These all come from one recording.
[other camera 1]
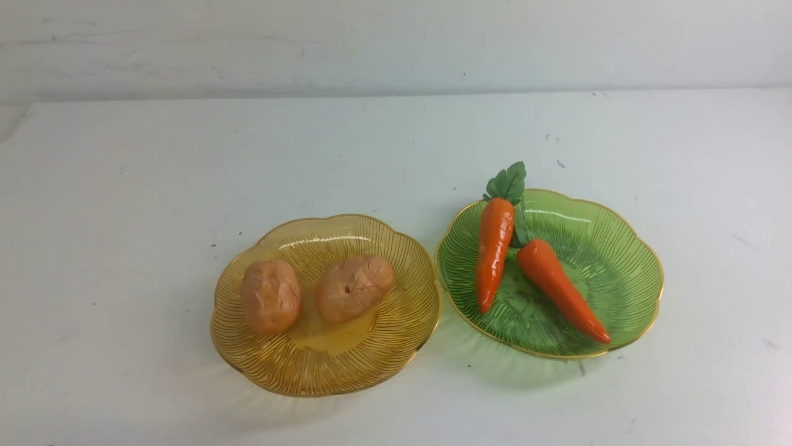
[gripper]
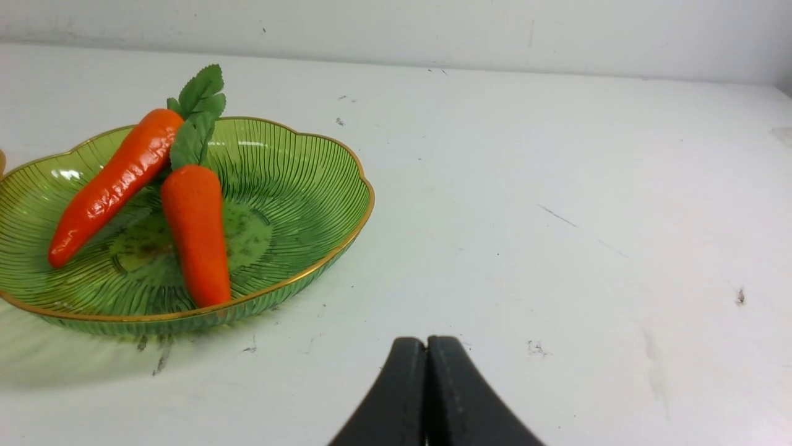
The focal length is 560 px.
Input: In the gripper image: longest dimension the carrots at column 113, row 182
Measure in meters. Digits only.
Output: 0.131
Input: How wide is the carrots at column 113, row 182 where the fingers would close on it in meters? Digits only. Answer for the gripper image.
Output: 0.026
